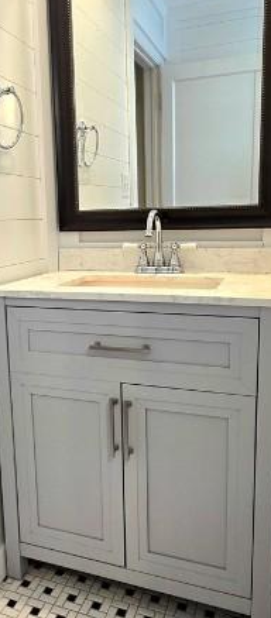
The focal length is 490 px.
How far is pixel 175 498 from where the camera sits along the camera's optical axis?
53.5 inches

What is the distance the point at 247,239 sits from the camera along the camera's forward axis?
1646 mm

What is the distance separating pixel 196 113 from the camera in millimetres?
1643

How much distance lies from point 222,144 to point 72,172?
55 cm

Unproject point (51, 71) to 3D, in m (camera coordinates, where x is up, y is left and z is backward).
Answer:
(0.86, 0.31, -1.76)

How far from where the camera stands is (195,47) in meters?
1.61

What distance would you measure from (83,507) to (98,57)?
152cm

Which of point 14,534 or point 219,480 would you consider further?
point 14,534

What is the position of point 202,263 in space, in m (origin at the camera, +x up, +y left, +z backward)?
(0.16, -0.23, -1.70)

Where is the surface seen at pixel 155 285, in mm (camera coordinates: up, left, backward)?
(79, -68, -1671)

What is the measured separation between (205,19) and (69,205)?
0.76 m

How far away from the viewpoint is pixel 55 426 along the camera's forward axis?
1.45 metres

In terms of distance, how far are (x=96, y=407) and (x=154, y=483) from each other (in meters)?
0.26

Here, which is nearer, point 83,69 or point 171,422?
point 171,422

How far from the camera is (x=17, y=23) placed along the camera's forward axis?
1602 millimetres

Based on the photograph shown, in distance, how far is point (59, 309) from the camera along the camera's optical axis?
1.37m

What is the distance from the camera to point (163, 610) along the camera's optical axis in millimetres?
1467

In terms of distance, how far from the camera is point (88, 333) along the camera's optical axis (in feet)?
4.45

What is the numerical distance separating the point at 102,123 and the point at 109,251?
0.47 m

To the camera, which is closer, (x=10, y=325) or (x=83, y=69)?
(x=10, y=325)

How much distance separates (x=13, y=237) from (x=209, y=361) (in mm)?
791
